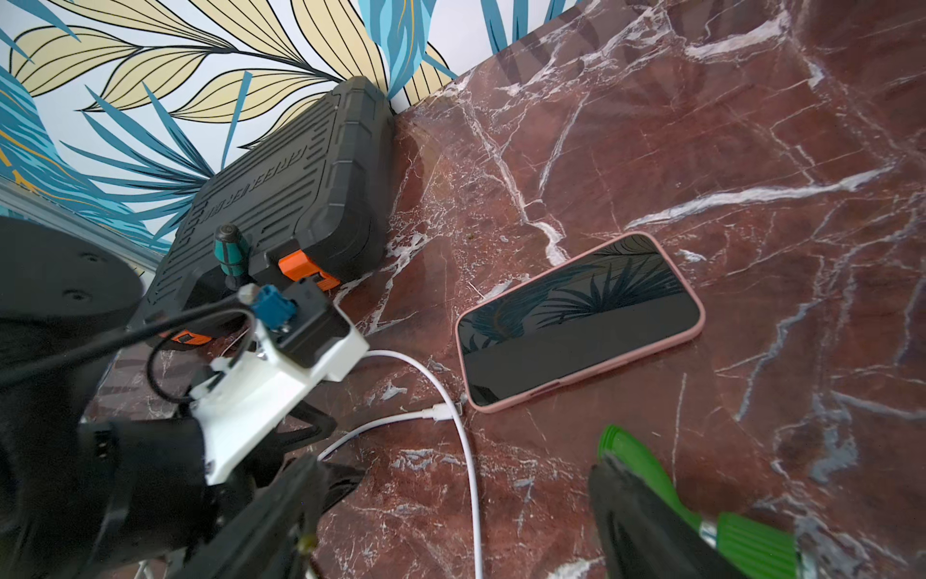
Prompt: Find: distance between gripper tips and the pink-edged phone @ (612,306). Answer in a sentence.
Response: The gap is 6.0 inches.

